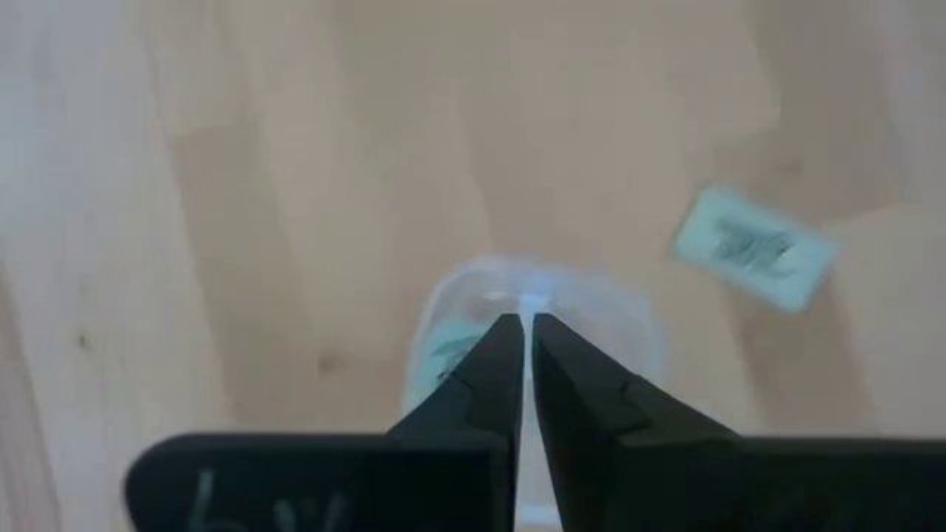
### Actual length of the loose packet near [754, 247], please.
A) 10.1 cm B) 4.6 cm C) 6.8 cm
C)

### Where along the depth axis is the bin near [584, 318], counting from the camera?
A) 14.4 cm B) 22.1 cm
B)

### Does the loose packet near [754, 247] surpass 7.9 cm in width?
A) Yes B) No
B)

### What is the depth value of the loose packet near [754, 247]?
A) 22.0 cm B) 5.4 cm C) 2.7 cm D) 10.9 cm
A)

